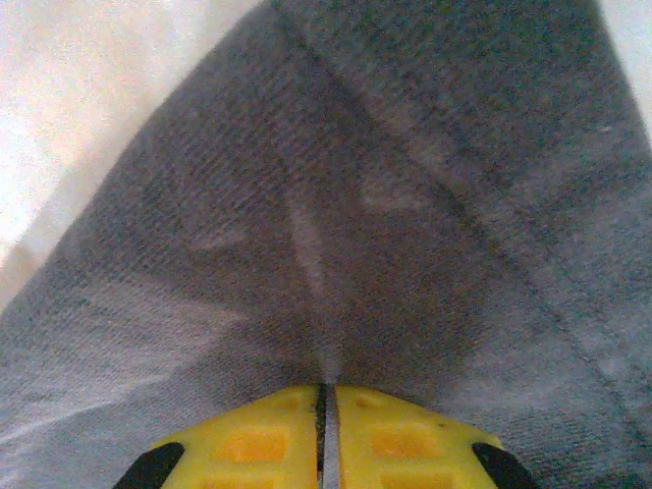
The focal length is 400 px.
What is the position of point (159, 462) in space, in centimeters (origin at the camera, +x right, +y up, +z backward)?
(-2.5, -3.1, -5.9)

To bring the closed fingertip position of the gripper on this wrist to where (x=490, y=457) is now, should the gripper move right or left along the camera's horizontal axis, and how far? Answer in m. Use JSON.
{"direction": "right", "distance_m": 0.024}

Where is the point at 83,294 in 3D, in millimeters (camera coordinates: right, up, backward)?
(-46, -9, -75)

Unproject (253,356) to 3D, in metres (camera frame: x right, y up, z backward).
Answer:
(-0.016, -0.023, -0.085)

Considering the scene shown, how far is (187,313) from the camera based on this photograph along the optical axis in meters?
0.079

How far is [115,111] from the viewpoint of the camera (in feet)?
0.206

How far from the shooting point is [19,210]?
7.4 centimetres

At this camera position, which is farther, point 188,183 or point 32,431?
point 32,431

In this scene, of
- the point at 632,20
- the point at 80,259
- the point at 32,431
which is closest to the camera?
the point at 632,20

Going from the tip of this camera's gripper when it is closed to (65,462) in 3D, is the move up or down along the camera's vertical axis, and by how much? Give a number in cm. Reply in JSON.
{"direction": "down", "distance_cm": 2.5}

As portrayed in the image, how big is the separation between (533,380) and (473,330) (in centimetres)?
1.8

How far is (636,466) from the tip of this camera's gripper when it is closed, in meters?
0.074

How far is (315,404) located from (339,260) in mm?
29

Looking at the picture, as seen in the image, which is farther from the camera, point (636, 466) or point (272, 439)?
point (636, 466)

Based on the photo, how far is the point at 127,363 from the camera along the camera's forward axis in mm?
85

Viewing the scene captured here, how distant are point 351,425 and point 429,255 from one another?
0.033 metres

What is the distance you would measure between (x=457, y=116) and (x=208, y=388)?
7.7 cm

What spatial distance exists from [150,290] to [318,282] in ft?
0.103

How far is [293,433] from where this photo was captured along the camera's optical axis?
2.64 inches

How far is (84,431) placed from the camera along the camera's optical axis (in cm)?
10.4

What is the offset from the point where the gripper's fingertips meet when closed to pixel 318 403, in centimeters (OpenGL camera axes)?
(-0.2, 0.3, 1.0)

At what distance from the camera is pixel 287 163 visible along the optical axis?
0.064 metres

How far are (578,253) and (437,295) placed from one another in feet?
0.084

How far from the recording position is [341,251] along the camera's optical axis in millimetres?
72

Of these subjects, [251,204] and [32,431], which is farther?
[32,431]

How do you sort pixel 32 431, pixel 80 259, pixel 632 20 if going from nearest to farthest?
pixel 632 20, pixel 80 259, pixel 32 431

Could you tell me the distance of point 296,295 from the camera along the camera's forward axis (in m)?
0.077
